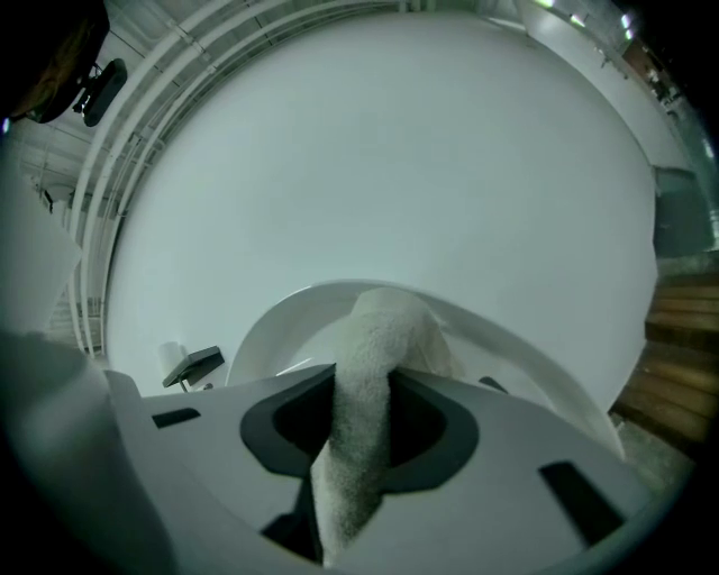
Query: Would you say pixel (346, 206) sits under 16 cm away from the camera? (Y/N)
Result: N
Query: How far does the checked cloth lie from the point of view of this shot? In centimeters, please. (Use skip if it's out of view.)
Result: skip
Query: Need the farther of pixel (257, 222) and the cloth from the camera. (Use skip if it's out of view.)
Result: pixel (257, 222)
